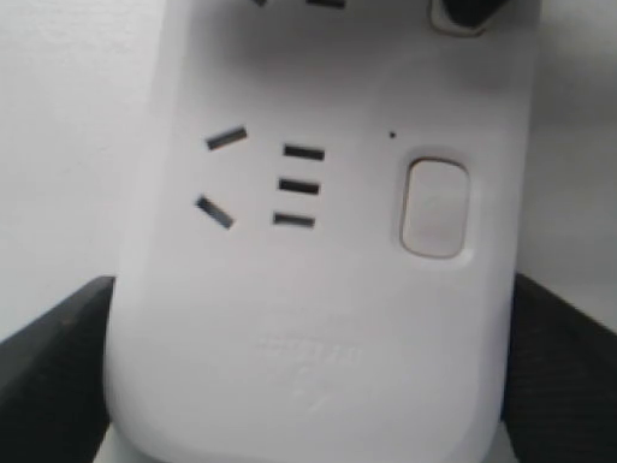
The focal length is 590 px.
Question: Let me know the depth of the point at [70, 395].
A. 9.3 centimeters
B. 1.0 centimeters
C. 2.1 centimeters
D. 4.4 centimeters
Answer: A. 9.3 centimeters

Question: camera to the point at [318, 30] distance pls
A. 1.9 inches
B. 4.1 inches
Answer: B. 4.1 inches

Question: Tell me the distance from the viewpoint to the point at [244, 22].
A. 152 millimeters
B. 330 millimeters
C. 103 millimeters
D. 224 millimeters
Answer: C. 103 millimeters

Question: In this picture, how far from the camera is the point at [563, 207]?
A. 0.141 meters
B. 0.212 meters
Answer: A. 0.141 meters

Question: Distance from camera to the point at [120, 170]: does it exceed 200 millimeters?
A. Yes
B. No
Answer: B. No

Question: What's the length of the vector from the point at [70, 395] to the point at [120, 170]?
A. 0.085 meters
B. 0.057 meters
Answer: B. 0.057 meters

